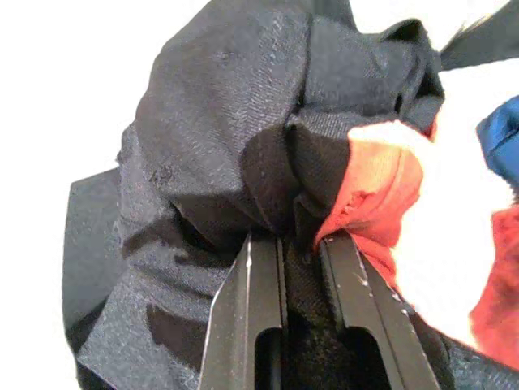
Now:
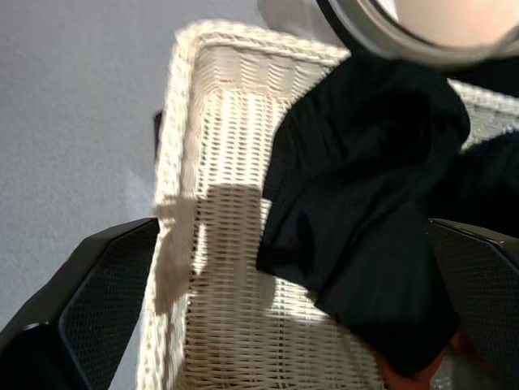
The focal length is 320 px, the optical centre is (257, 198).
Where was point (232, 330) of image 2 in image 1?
out of view
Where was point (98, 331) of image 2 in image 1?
on the gripper
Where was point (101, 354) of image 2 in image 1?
on the gripper
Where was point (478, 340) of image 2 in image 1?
on the gripper
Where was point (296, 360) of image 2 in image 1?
out of view
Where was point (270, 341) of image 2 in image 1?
out of view
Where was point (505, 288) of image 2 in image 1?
on the gripper
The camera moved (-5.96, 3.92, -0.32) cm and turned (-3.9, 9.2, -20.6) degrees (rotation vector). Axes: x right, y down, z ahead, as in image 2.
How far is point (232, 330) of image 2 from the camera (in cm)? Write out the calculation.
In image 1: out of view, so can't triangulate
Depth by eye ≈ 26.6 cm
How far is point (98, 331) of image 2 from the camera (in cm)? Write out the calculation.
In image 1: it moves with the camera, so can't triangulate
Depth by eye ≈ 7.4 cm
